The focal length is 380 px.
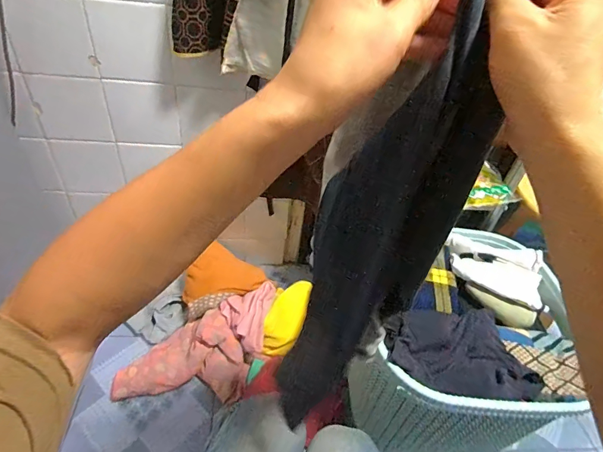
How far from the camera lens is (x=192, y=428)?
83.2 cm

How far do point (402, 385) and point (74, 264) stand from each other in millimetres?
517

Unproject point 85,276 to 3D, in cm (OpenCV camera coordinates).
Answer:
(-13.1, 3.1, 23.4)

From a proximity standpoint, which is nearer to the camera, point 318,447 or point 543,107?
point 543,107

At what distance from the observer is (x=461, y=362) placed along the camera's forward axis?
0.675m

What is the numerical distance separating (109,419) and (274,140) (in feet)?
2.922

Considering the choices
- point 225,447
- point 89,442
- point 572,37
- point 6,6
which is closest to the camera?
point 572,37

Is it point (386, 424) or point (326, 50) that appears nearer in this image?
point (326, 50)

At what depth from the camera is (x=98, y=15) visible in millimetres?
717

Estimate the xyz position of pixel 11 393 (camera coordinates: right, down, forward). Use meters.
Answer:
(-0.158, 0.091, 0.210)

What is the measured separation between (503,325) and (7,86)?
104.5 centimetres

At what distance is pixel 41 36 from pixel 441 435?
1.047 m

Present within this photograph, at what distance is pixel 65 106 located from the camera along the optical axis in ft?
2.702

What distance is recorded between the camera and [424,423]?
67.2 cm

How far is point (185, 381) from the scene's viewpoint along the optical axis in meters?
0.898

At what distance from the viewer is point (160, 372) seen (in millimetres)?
904

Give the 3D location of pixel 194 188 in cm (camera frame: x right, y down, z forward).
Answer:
(-6.2, -2.2, 22.3)

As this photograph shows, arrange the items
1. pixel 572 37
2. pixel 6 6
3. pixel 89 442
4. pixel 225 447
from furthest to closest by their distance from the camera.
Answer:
pixel 89 442 > pixel 6 6 > pixel 225 447 > pixel 572 37

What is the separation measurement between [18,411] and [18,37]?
30.25 inches

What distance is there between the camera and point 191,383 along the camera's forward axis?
917 mm

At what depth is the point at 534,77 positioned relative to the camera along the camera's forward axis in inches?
7.51

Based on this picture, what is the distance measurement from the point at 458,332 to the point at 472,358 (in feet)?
0.170

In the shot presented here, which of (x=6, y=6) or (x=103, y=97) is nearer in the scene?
(x=6, y=6)
